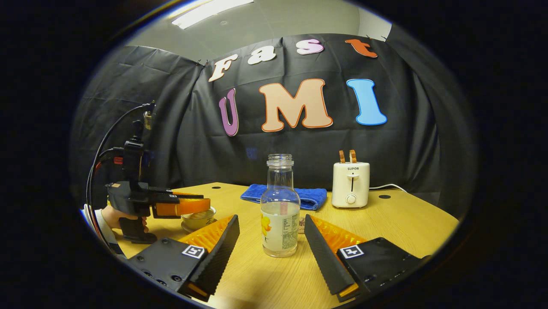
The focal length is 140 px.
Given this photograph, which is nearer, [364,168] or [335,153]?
[364,168]

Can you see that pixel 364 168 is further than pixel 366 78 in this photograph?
No

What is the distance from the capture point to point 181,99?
3.062ft

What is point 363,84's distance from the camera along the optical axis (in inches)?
20.45

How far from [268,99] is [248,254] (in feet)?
2.64

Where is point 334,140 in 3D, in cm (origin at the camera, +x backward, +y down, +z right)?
(-60.8, -9.8, 28.7)

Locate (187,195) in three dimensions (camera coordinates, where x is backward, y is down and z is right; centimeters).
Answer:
(-25.6, 9.7, -20.0)

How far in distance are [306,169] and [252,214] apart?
38.2 centimetres

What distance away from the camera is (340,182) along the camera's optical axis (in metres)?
0.39

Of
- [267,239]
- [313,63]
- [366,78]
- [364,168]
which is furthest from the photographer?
[313,63]

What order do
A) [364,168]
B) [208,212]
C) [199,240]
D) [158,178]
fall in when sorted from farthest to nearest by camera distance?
[158,178] > [364,168] > [208,212] > [199,240]

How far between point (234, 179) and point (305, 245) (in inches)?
28.02

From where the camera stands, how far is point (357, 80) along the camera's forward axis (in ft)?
1.75

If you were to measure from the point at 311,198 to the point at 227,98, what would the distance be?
2.928ft

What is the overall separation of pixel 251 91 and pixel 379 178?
0.94 metres

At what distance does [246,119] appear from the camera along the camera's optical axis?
2.608ft

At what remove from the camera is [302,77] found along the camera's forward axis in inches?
25.67

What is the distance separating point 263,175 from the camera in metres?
0.77

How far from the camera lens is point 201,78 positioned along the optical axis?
1001 mm

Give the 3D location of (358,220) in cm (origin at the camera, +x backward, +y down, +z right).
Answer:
(-28.3, 19.1, 23.0)

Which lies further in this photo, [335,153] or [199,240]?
[335,153]

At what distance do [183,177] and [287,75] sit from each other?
1.11 m

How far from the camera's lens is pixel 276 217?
0.540ft
